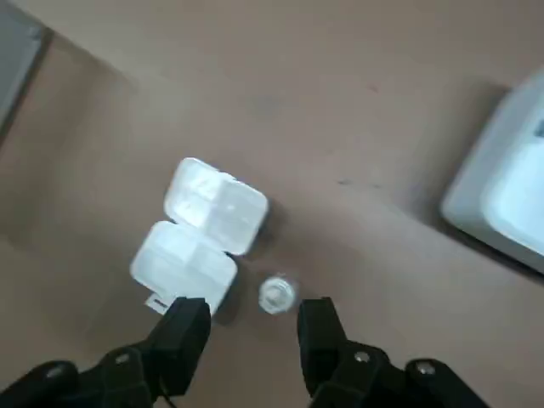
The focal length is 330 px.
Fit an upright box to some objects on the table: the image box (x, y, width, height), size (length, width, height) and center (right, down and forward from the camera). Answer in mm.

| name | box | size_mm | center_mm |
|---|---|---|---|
| white plastic device | [131, 158, 137, 156] | [161, 111, 28] | [-82, 41, 366] |

